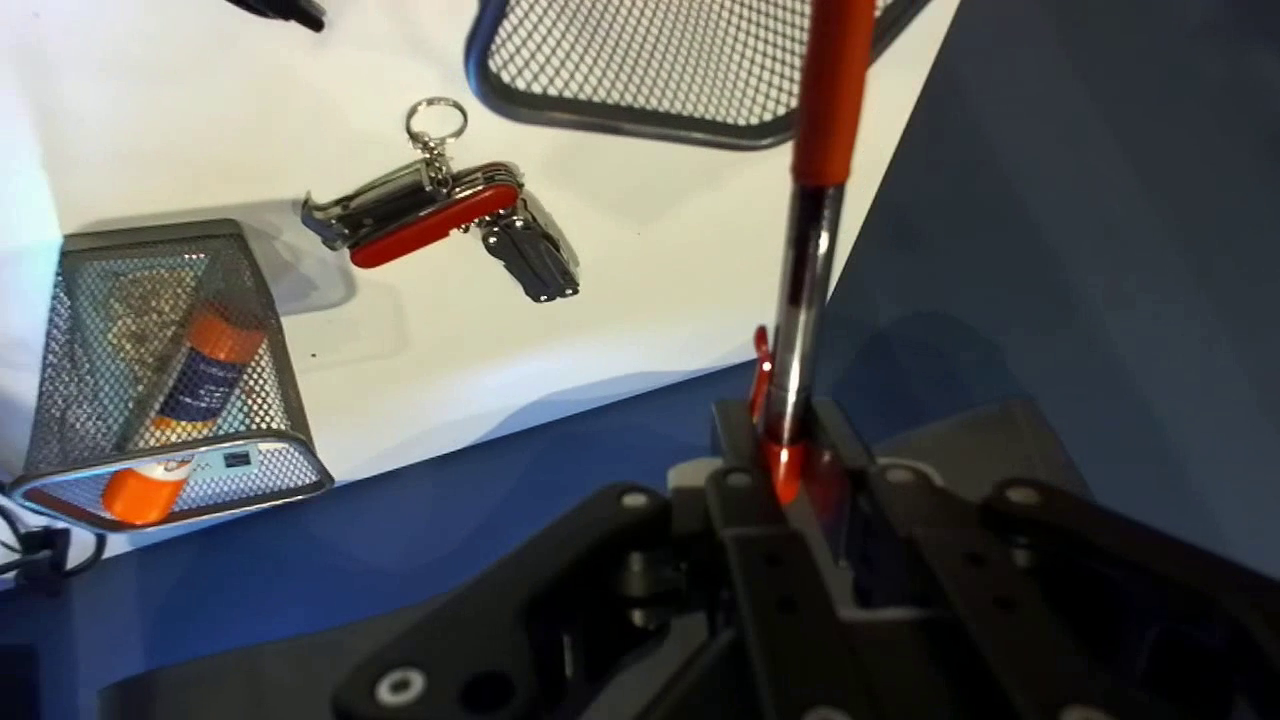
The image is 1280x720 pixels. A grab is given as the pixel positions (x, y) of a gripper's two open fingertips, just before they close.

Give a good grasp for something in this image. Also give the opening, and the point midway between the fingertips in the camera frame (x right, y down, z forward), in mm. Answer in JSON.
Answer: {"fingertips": [[467, 246], [551, 184]], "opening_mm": 62, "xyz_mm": [-71, -77, 380]}

